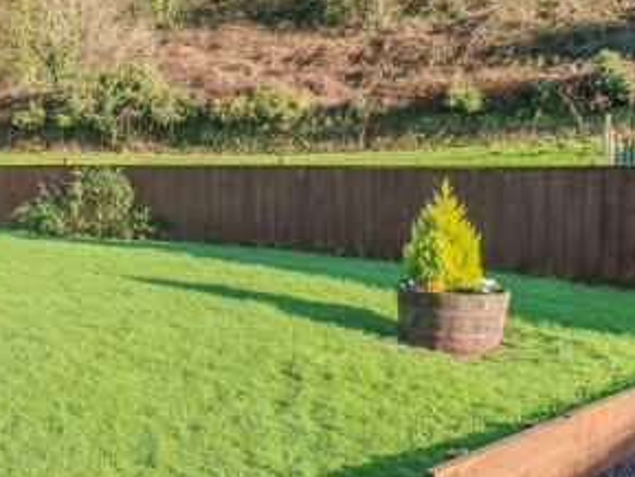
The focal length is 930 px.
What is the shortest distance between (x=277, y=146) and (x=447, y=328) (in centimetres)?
2014

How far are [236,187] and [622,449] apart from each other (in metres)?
9.63

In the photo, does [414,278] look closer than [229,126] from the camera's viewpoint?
Yes

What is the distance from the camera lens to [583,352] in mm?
7076

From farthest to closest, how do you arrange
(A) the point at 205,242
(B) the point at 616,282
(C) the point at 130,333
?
1. (A) the point at 205,242
2. (B) the point at 616,282
3. (C) the point at 130,333

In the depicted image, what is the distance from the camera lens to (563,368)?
667 centimetres

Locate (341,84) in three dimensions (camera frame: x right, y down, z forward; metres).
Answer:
(0.63, -4.64, 29.39)

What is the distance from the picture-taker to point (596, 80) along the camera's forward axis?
24.7 m

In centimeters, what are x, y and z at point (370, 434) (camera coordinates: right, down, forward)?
(28, 108, 523)

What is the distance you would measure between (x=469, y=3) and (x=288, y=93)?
8496 mm

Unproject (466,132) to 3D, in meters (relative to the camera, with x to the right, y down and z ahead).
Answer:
(3.65, -2.62, 24.94)

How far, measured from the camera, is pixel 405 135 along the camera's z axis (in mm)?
25371

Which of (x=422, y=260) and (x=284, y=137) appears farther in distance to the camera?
(x=284, y=137)

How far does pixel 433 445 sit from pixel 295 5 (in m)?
34.0

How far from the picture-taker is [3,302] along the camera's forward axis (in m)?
8.01

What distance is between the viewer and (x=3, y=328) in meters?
6.91

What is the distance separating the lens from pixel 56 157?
27.2 meters

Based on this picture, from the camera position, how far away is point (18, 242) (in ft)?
44.4

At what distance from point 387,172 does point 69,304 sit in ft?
19.8

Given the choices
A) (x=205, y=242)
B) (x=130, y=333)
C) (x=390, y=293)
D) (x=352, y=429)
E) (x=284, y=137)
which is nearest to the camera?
(x=352, y=429)

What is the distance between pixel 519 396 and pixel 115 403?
2.49m

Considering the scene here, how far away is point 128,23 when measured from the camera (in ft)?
113

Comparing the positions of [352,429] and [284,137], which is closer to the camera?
[352,429]
